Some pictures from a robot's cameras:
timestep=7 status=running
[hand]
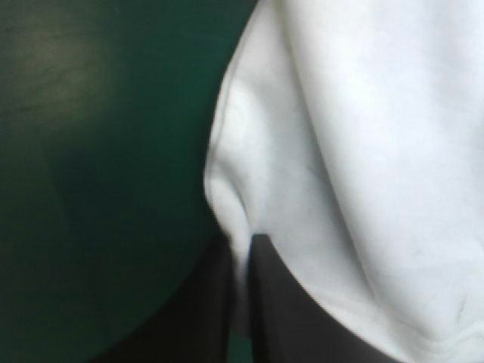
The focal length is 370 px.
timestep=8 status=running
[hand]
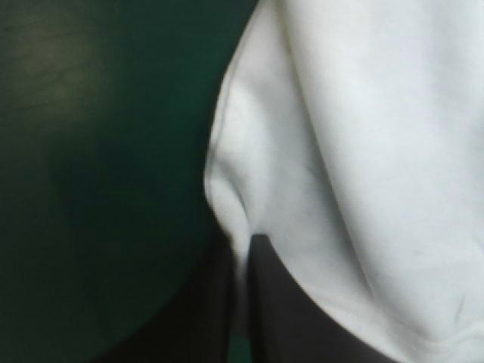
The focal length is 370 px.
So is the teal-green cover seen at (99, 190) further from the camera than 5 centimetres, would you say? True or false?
True
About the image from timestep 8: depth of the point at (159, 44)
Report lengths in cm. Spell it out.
Nine centimetres
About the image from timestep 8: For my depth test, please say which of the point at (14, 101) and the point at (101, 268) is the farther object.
The point at (101, 268)
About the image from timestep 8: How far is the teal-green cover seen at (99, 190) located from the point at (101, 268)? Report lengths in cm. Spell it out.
Three centimetres
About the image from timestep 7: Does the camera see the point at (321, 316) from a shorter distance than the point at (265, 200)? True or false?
True
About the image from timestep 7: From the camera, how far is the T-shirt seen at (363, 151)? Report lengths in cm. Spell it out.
Ten centimetres
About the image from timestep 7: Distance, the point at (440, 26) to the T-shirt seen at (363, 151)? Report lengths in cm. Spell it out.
Four centimetres
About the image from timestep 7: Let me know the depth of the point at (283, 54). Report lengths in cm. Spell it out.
Ten centimetres
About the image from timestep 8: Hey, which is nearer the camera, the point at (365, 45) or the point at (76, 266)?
The point at (365, 45)
